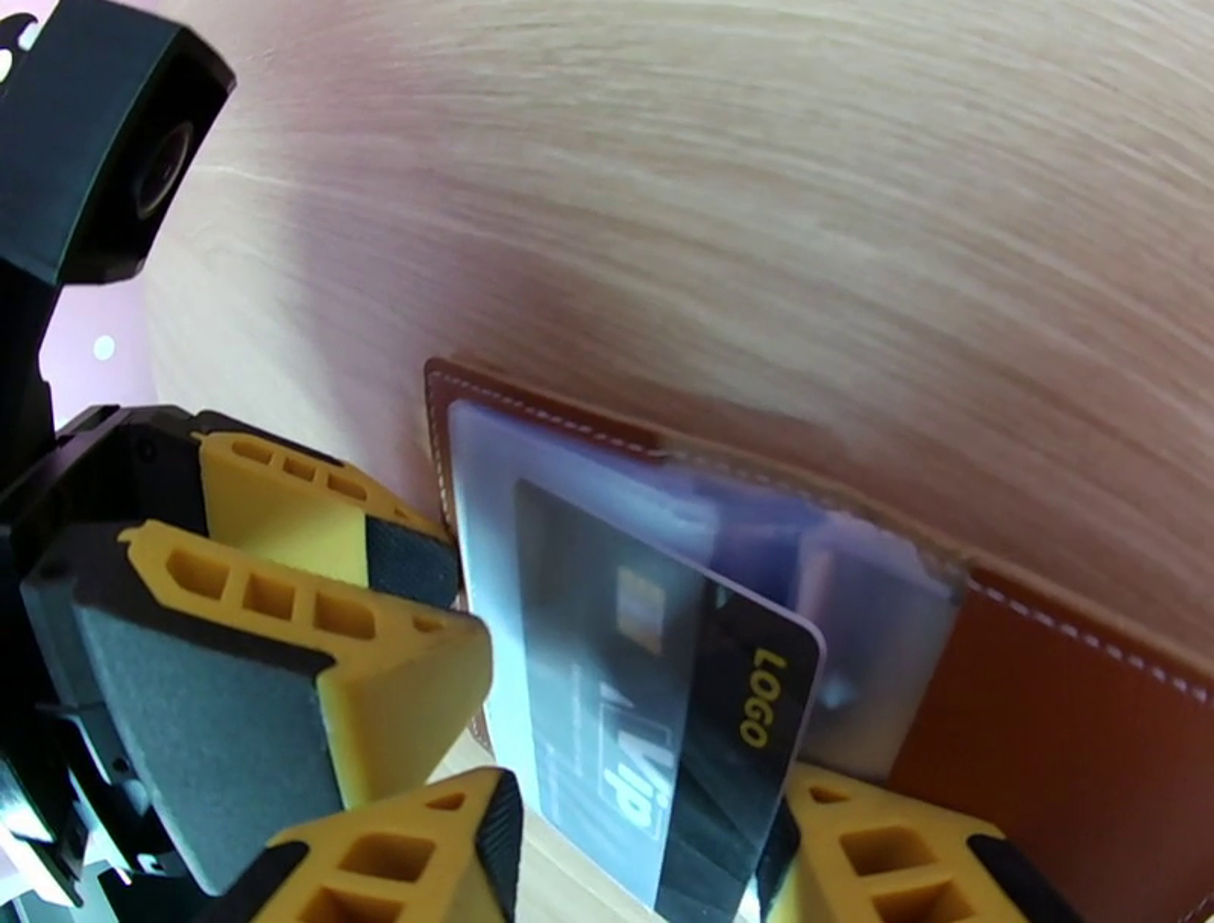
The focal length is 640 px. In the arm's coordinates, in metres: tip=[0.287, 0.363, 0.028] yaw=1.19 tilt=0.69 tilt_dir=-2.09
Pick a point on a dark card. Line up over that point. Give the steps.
Dark card: pixel (668, 714)
Spot straight below the gripper: (658, 780)
Offset right in the image ≈ 0.001 m
Offset up in the image ≈ 0.014 m
Image right, in the arm's axes = (cos(yaw), sin(yaw)) = (cos(1.19), sin(1.19)) = (0.372, 0.928)
Image up, in the arm's axes = (-sin(yaw), cos(yaw)) = (-0.928, 0.372)
Move = offset right · image right + offset up · image up = 0.001 · (0.372, 0.928) + 0.014 · (-0.928, 0.372) = (-0.013, 0.006) m
Goal = tip + move = (0.287, 0.363) + (-0.013, 0.006) = (0.274, 0.369) m
Length of the move = √((-0.013)² + 0.006²) = 0.014 m
Already lined up (within 0.02 m)? 0.014 < 0.02, so yes
